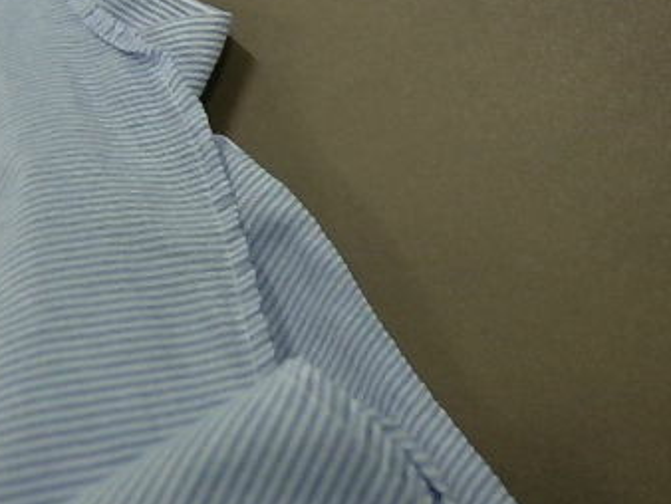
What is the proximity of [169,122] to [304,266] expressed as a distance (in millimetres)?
64

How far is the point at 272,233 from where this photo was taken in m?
0.233

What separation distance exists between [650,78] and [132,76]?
0.149 metres

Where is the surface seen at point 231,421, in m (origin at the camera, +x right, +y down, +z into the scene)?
(-0.019, 0.031, 0.172)

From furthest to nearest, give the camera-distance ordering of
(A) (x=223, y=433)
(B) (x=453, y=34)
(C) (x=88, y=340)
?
1. (B) (x=453, y=34)
2. (C) (x=88, y=340)
3. (A) (x=223, y=433)

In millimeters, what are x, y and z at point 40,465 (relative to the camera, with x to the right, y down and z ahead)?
(-63, 46, 202)

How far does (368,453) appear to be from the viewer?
0.556 ft

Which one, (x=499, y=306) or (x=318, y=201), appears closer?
(x=499, y=306)

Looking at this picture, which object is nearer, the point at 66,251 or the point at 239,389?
the point at 239,389

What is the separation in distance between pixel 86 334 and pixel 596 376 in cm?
11.7

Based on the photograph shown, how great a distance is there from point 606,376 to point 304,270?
3.00 inches

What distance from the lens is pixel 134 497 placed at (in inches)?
6.86

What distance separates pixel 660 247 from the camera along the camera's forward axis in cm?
19.9

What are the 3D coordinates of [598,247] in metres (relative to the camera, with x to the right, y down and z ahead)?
(0.059, -0.001, 0.205)

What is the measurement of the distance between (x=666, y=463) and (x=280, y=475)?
3.04 inches

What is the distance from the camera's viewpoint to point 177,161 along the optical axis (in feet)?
0.821

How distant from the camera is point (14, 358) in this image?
0.219m

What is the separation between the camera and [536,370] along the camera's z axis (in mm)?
202

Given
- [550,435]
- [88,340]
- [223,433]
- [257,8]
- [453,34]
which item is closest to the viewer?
[223,433]

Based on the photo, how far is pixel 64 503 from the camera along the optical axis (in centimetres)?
19.2

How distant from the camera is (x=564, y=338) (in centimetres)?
20.2

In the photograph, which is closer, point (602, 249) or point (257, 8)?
point (602, 249)
